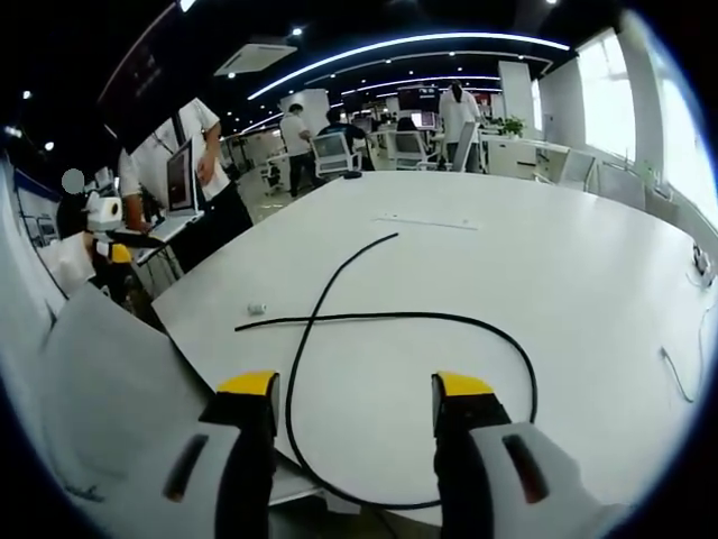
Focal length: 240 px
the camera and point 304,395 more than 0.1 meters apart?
Yes
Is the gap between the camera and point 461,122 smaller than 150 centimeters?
No
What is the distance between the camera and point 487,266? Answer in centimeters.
40.0 centimeters
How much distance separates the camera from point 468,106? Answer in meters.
1.906 meters
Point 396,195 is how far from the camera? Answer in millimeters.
801 millimeters
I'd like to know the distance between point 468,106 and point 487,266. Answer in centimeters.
252.3 centimeters
